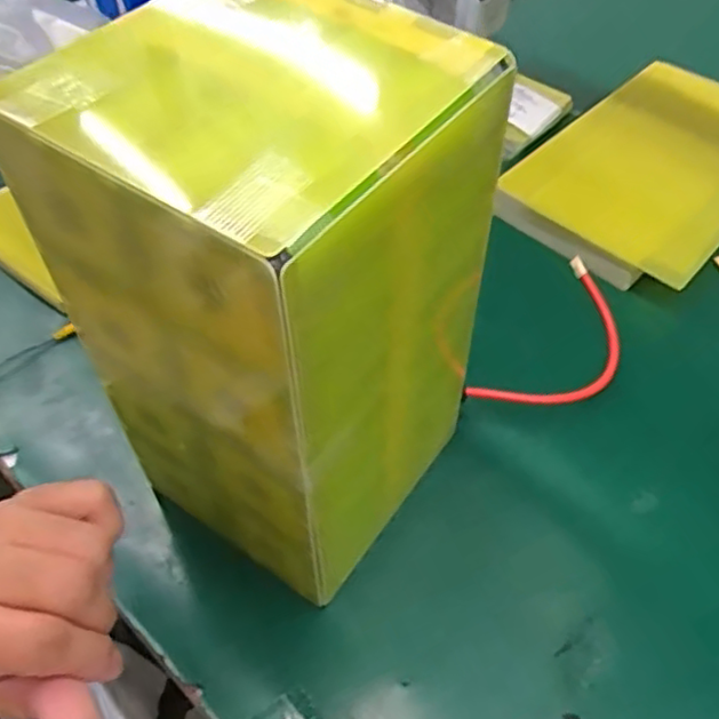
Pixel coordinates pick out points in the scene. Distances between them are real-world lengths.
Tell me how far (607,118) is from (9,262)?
52.4 cm

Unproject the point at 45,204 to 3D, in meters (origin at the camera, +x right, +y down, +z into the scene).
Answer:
(-0.120, -0.060, 0.291)

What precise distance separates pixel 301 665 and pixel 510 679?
114mm

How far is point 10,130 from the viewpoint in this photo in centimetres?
25.9

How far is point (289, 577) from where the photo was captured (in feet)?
1.360

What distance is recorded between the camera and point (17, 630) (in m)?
0.282

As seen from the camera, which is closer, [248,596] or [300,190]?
[300,190]

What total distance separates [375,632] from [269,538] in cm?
8.4

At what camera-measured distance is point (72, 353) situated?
0.547m

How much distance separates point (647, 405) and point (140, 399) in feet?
1.100

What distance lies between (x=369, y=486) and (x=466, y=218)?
149mm

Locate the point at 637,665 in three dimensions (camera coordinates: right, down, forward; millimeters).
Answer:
(155, 171, 409)

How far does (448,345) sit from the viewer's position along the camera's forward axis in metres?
0.387

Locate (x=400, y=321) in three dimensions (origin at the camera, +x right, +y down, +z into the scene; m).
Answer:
(0.017, -0.016, 0.307)

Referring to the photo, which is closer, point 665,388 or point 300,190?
point 300,190

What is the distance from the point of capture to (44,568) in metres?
0.297

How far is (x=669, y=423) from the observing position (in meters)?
0.498

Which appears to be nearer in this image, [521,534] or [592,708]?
[592,708]

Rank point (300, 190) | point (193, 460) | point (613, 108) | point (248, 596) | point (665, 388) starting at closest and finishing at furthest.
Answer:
point (300, 190) < point (193, 460) < point (248, 596) < point (665, 388) < point (613, 108)

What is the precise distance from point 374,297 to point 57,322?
0.374 metres

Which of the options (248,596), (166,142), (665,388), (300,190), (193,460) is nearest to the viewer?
(300,190)

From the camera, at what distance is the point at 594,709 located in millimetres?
395

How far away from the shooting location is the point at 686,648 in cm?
41.4
